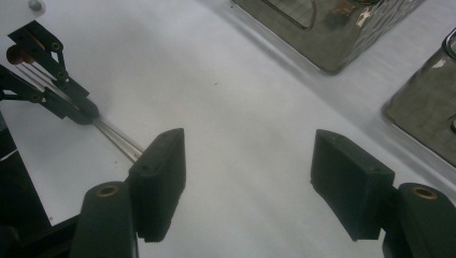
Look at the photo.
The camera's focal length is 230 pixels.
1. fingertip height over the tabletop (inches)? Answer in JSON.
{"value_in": 3.2}
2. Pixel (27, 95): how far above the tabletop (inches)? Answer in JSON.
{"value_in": 2.0}
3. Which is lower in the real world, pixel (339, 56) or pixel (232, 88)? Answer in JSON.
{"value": "pixel (232, 88)"}
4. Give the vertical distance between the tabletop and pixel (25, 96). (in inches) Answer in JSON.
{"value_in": 2.0}
